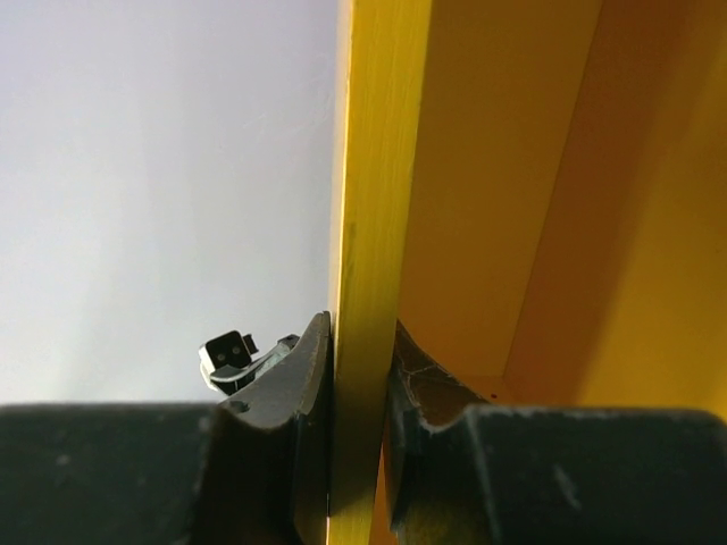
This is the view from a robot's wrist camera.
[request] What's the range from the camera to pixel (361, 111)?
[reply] 8.3 centimeters.
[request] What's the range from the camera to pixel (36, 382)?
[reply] 77.8 centimeters.
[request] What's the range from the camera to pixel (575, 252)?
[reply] 27.5 centimeters.
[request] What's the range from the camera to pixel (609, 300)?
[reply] 24.4 centimeters.
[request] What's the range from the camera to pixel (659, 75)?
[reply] 21.4 centimeters.
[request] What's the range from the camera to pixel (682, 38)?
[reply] 20.0 centimeters.
